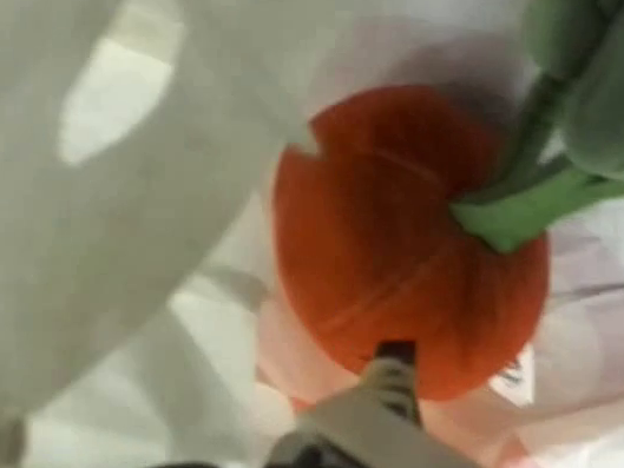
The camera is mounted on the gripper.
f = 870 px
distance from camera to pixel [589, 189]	6.7 inches
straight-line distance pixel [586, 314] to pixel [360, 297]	3.2 inches
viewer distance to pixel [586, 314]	9.1 inches
